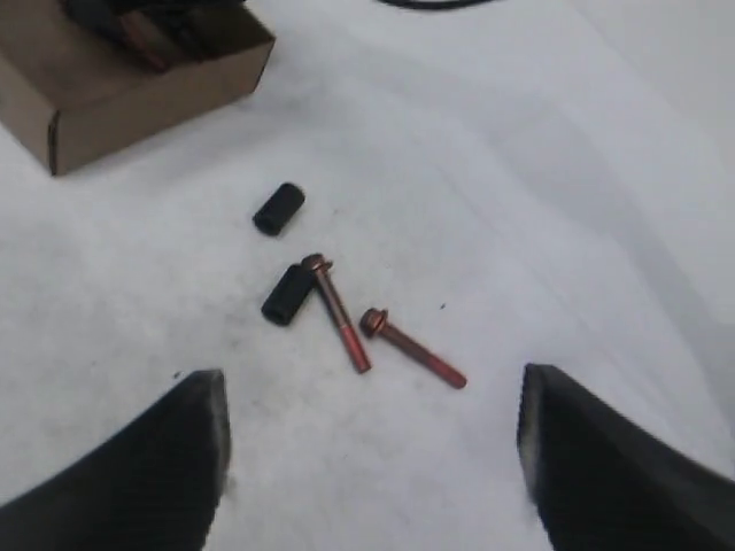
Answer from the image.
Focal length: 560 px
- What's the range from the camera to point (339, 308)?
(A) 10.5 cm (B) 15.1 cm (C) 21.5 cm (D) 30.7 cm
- D
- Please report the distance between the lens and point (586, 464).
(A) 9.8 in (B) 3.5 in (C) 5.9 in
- B
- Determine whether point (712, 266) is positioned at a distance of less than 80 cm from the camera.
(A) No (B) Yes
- B
